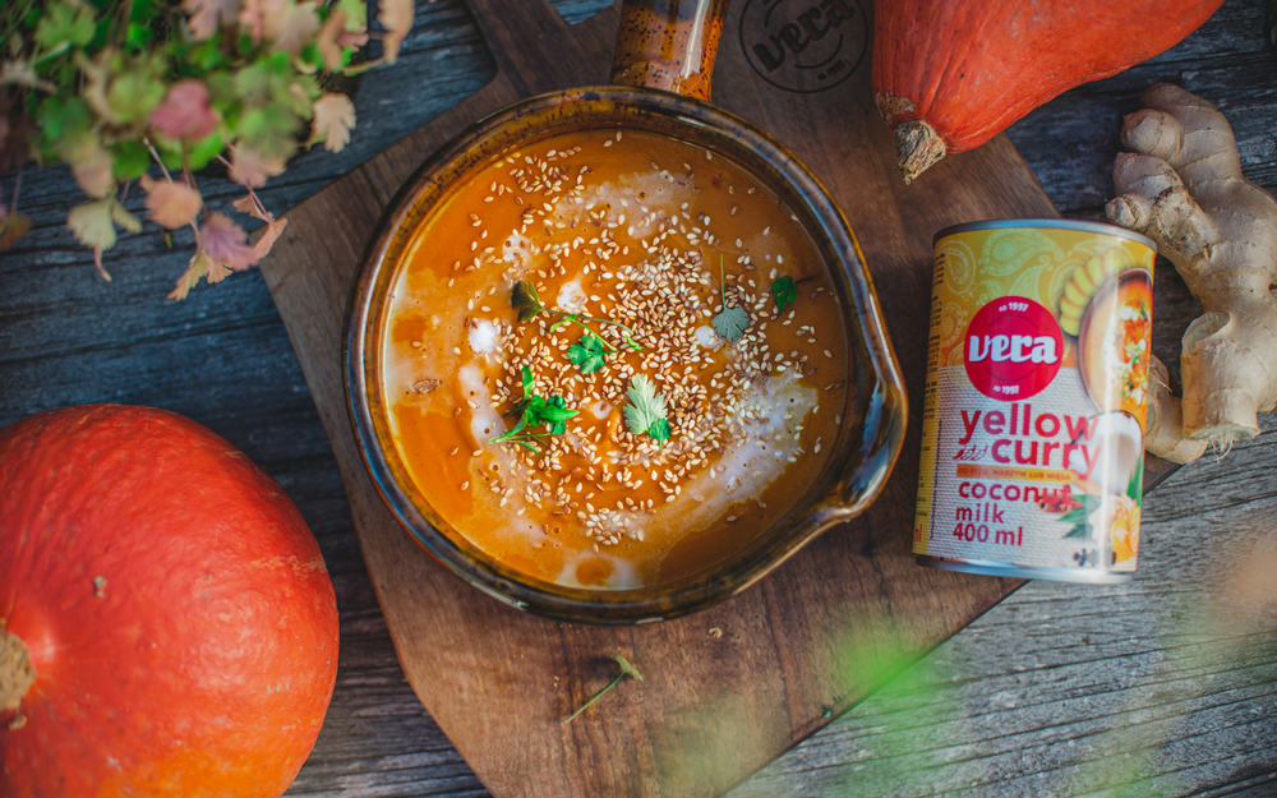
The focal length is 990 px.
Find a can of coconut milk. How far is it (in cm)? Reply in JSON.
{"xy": [1036, 401], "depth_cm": 31.0}
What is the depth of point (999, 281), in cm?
31.5
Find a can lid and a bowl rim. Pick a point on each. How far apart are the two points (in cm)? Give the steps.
Can lid: at (1046, 224), depth ≈ 31.0 cm
Bowl rim: at (861, 327), depth ≈ 31.5 cm
Offset across the image ≈ 6.5 cm
Depth offset = 31.5 − 31.0 = 0.5 cm
Total distance = √(offset across the image² + depth offset²) = √(6.5² + 0.5²) = 6.5 cm
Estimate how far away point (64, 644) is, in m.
0.31
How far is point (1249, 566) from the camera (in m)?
0.41
